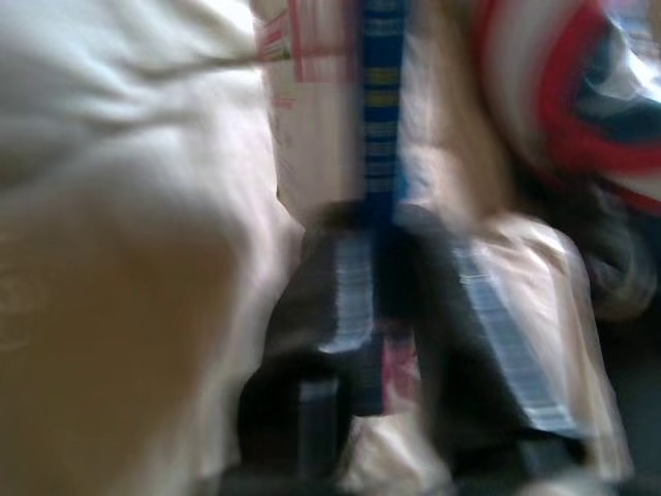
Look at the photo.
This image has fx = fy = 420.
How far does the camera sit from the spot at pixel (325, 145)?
~97 millimeters
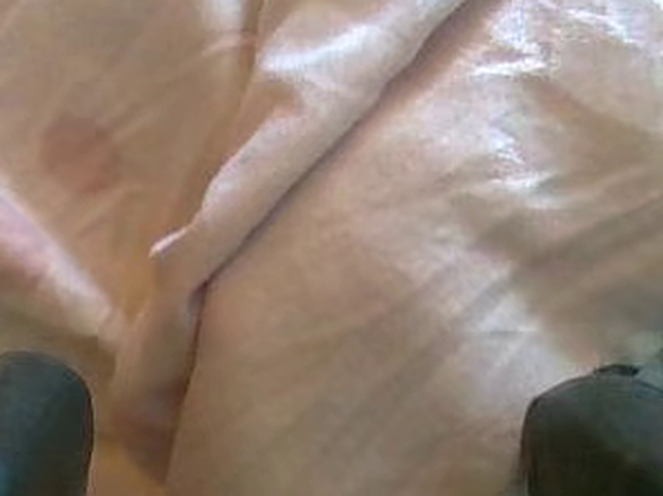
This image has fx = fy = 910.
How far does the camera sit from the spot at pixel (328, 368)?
~111 millimeters
